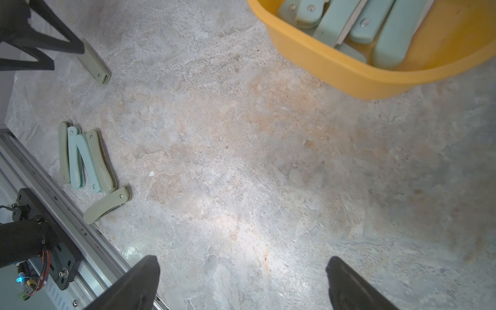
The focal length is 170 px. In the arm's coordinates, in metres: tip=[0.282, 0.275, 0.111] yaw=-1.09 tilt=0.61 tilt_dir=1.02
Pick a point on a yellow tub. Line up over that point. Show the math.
Yellow tub: pixel (438, 44)
Spot straight below the gripper: (273, 218)
Offset right in the image ≈ 0.133 m
Offset up in the image ≈ 0.141 m
Image right, in the arm's axes = (cos(yaw), sin(yaw)) = (cos(-1.09), sin(-1.09)) = (0.462, -0.887)
Image up, in the arm's axes = (-sin(yaw), cos(yaw)) = (0.887, 0.462)
Move = offset right × image right + offset up × image up = 0.133 × (0.462, -0.887) + 0.141 × (0.887, 0.462) = (0.187, -0.053) m
Target = tip + move = (0.282, 0.275) + (0.187, -0.053) = (0.469, 0.222) m
Distance to move = √(0.187² + (-0.053)²) = 0.194 m
Lined up to begin with (within 0.02 m)? 0.194 ≥ 0.02, so no
